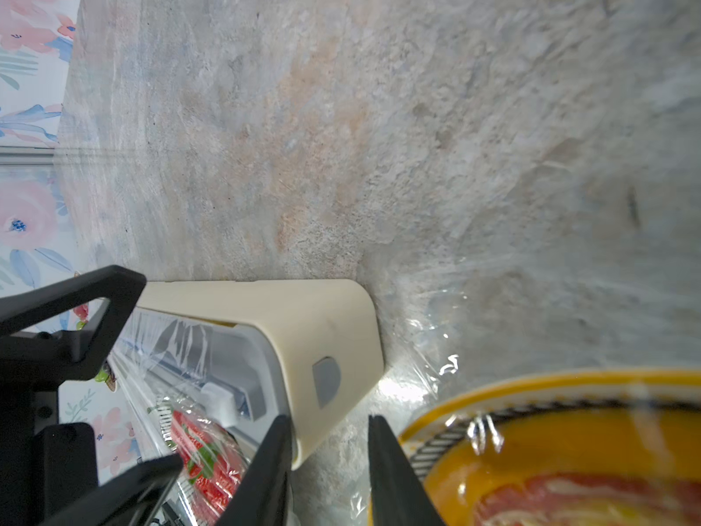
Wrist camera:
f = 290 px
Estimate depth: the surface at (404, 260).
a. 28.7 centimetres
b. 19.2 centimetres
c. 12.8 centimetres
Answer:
c
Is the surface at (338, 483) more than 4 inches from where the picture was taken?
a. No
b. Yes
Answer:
b
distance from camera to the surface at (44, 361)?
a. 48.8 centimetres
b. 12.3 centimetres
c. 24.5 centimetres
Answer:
b
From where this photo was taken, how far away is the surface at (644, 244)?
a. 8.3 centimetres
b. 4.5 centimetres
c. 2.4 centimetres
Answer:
a
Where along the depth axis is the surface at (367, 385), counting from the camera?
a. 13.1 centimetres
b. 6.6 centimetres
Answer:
a
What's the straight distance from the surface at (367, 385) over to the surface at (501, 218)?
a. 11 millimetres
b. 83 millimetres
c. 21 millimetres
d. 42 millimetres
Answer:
b
